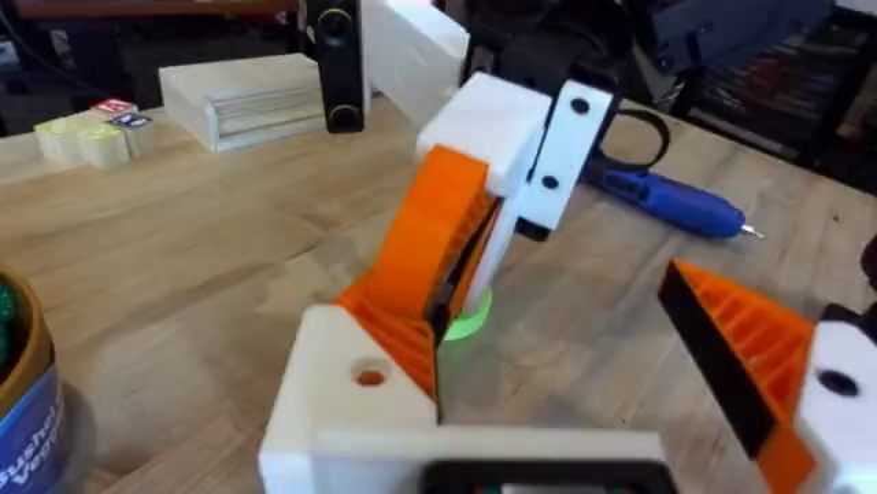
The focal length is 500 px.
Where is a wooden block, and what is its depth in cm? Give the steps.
Pixel: (102, 142)
Endpoints: (98, 125), (108, 168)
Span in the image = sqrt((108 - 98)^2 + (168 - 125)^2) = 44 px
Physical span: about 4.1 cm
Depth = focal length * physical span / span in the image = 500 * 4.1 / 44 = 46.6 cm
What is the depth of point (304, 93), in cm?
60.0
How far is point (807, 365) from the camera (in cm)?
11.8
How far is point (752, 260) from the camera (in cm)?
53.8
